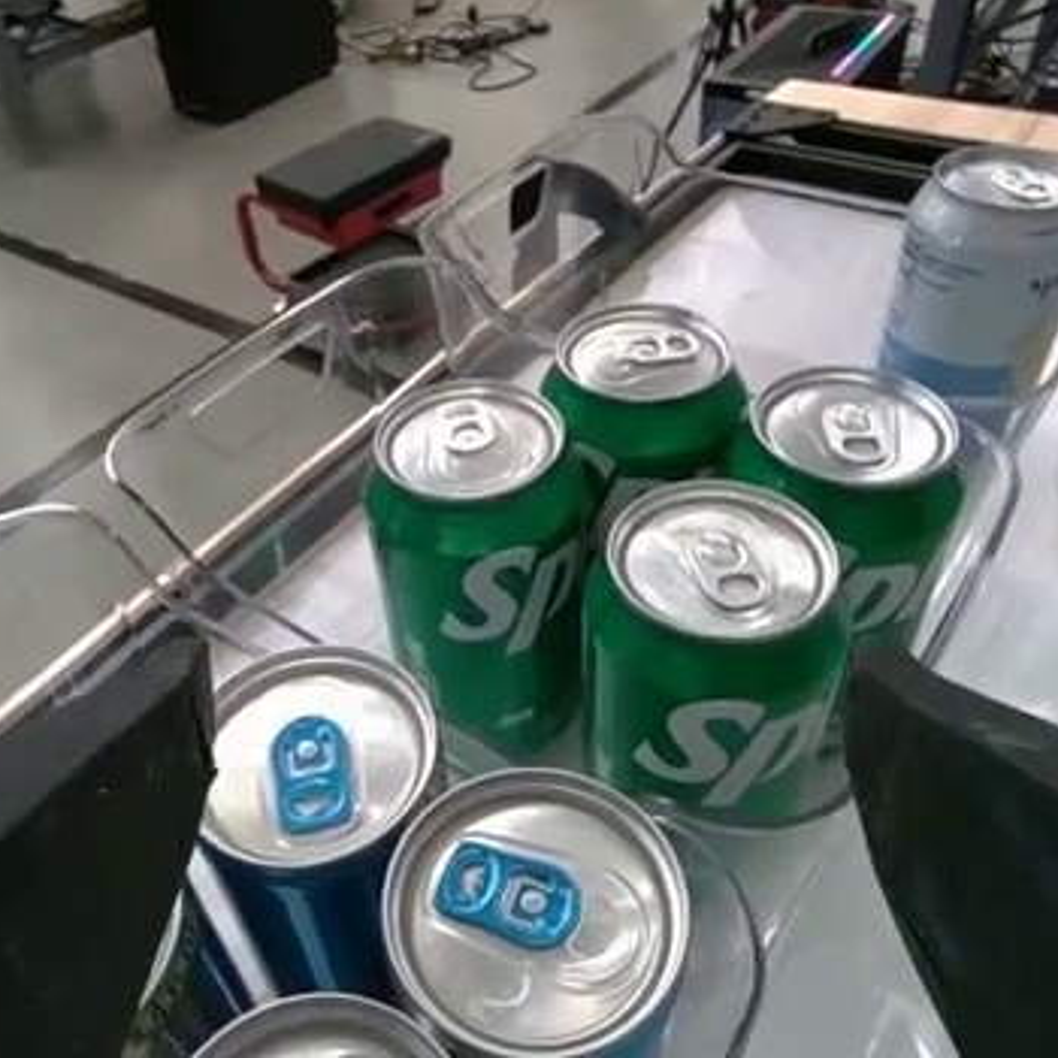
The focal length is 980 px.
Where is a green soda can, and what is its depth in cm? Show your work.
Location: (847, 439)
Opposite edges: (793, 377), (933, 570)
Size in pixels = √((933 - 793)² + (570 - 377)²) = 238 px
True size ≈ 6.6 cm
Distance from the camera = focal length · true size / size in pixels = 980 · 6.6 / 238 = 27.2 cm
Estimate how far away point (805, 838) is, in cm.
31.3
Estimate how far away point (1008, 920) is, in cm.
7.7
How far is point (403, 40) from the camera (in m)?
3.635
